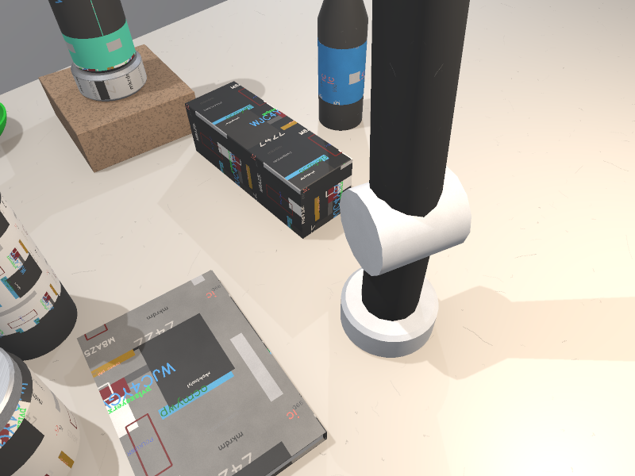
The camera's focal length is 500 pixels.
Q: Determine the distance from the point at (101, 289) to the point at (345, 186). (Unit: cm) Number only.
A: 27.2
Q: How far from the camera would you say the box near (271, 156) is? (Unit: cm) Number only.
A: 51.8
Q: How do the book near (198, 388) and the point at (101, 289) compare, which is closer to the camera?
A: book near (198, 388)
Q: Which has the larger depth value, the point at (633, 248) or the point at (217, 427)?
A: point at (633, 248)
